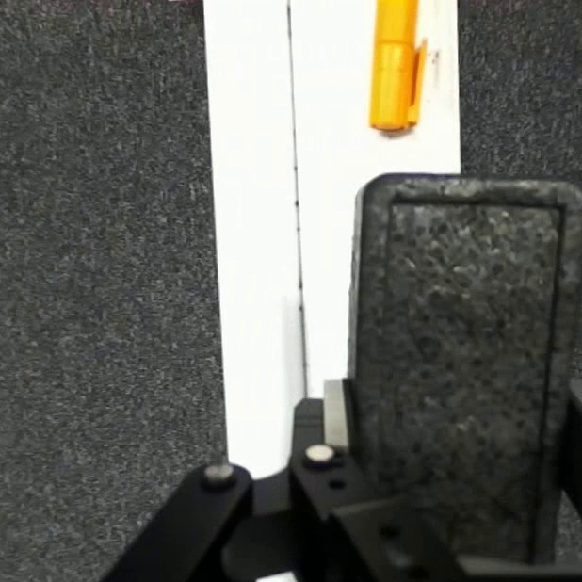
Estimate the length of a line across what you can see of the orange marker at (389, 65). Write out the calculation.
Actual size: about 2.0 cm
Edge pixels: (372, 64), (422, 68)
Size in pixels = sqrt((422 - 372)^2 + (68 - 64)^2) = 50 px
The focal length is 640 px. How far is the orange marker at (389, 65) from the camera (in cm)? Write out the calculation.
Depth = focal length * actual size / size in pixels = 640 * 2.0 / 50 = 25.6 cm
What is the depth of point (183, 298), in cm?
113.1
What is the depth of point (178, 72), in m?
1.094
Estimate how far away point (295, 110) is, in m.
0.266
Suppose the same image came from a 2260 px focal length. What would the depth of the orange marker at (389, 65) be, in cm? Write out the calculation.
Depth = focal length * actual size / size in pixels = 2260 * 2.0 / 50 = 90.4 cm
